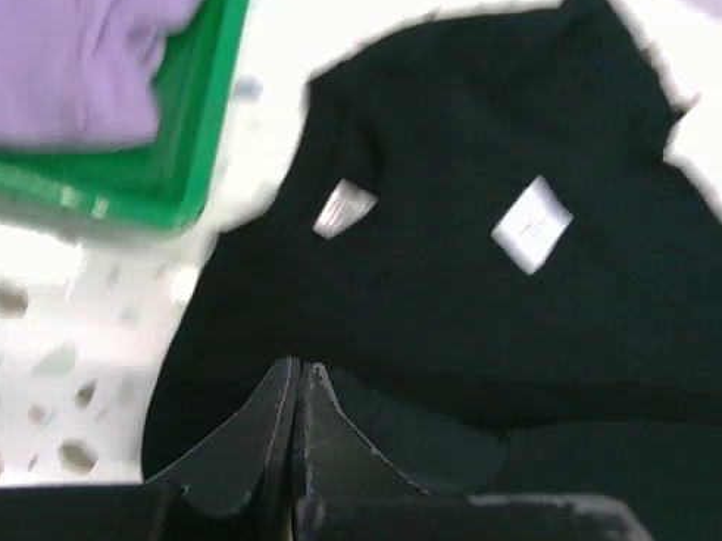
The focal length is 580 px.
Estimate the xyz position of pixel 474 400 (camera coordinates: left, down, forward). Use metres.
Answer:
(-0.079, 0.092, 0.407)

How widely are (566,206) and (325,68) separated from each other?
219 millimetres

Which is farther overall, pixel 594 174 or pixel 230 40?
pixel 594 174

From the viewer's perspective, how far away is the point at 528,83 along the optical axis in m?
0.45

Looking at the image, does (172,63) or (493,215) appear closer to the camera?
(172,63)

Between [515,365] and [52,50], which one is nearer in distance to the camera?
[52,50]

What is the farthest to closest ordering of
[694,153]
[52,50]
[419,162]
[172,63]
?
[694,153] > [419,162] > [172,63] > [52,50]

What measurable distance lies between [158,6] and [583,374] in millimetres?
390

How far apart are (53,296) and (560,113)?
389 mm

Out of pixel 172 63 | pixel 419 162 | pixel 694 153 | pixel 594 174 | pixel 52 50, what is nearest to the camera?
pixel 52 50

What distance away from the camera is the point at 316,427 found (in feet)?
0.32

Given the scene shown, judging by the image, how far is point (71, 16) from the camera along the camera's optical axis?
11.04 inches

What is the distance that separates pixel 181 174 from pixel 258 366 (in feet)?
0.41

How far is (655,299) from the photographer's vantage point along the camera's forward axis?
0.50 metres

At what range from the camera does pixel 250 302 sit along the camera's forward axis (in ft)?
1.13

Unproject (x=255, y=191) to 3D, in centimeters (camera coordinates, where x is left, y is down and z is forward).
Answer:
(6.6, -4.9, 35.5)

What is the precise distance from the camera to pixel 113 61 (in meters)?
0.28

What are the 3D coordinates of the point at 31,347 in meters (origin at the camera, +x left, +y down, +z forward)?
(0.176, 0.041, 0.295)

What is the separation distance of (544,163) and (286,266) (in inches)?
8.97

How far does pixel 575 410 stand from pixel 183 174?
0.34 m

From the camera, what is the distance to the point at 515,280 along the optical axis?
433mm

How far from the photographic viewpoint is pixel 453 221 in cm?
41.2

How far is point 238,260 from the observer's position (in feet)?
1.12
